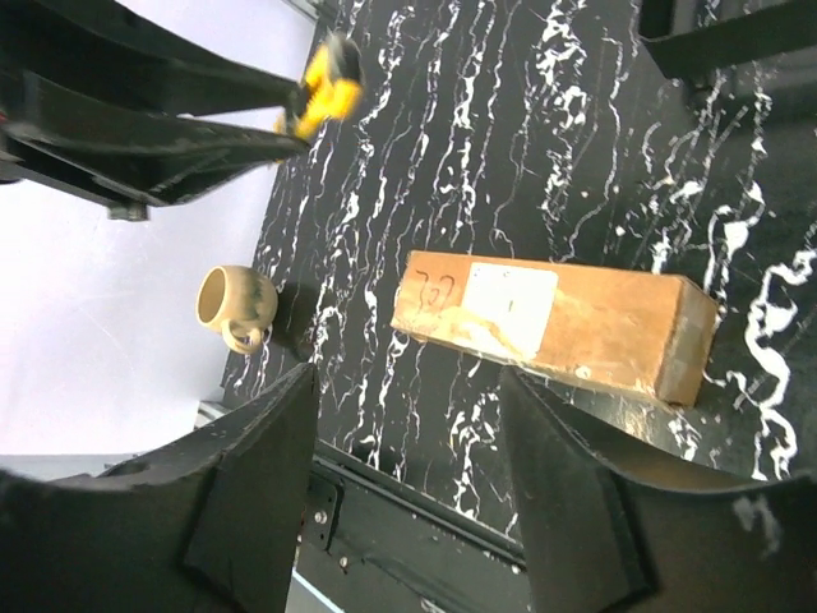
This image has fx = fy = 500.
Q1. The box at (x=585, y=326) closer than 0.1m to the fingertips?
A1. no

